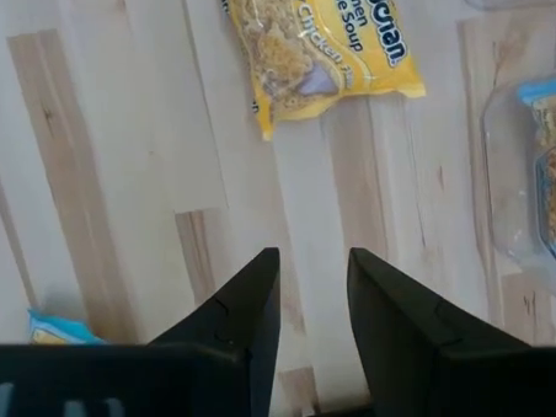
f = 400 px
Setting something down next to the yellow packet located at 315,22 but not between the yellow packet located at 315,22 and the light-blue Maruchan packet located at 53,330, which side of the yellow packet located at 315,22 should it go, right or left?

right

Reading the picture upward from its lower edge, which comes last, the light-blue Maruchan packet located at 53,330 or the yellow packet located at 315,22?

the yellow packet

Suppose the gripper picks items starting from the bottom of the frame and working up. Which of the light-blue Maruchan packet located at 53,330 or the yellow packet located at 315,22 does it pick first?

the light-blue Maruchan packet

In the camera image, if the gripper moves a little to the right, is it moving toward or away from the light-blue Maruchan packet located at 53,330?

away from

